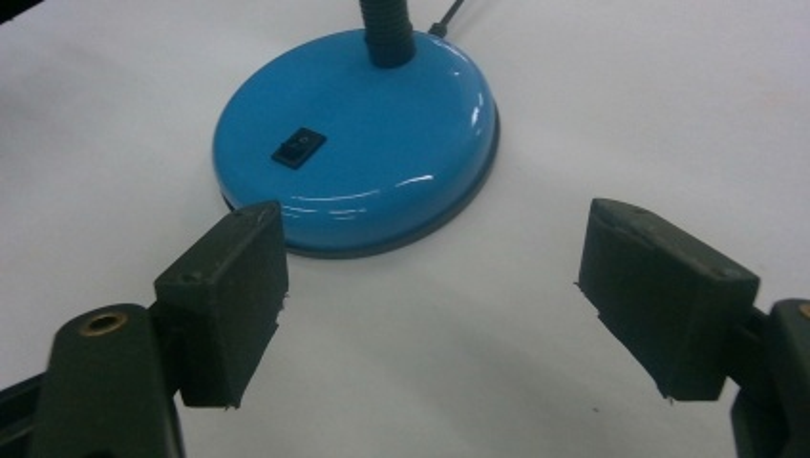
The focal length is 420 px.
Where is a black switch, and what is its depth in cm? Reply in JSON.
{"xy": [298, 145], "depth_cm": 18.4}
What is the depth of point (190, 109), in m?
0.25
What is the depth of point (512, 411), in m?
0.14
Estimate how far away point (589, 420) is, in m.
0.13
